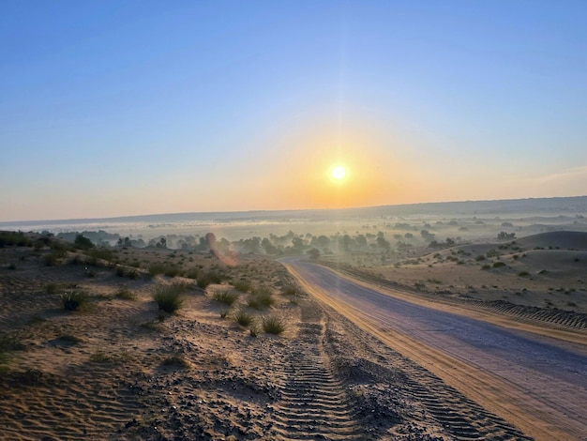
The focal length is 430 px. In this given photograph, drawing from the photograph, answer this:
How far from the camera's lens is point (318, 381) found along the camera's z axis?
9.59 metres

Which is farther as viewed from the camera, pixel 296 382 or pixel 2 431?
pixel 296 382

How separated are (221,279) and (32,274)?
12268 millimetres

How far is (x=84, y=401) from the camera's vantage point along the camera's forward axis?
23.6 ft

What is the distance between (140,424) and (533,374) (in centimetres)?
910

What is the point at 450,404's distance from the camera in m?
8.48

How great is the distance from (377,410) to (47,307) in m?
10.3

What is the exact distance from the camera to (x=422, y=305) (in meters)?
23.7

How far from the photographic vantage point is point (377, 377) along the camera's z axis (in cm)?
988

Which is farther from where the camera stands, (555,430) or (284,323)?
(284,323)

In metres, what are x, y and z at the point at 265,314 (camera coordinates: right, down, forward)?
(-1.20, 4.10, 18.72)

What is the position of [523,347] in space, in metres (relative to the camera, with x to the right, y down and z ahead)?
(7.17, 3.96, 13.41)

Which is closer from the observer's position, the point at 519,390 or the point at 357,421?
the point at 357,421

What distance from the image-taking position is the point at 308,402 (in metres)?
8.27

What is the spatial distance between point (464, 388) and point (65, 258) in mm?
19032

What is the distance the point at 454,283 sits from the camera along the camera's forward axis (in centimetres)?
3706

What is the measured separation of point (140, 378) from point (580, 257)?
4505 centimetres

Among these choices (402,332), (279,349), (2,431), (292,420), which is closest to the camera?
(2,431)

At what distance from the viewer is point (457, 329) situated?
16.5m

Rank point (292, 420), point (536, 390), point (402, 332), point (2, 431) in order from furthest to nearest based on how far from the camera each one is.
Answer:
1. point (402, 332)
2. point (536, 390)
3. point (292, 420)
4. point (2, 431)

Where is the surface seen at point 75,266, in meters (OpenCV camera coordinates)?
(-10.24, 2.14, 20.22)

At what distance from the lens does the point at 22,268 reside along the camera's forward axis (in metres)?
18.0

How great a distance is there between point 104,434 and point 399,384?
20.2 ft
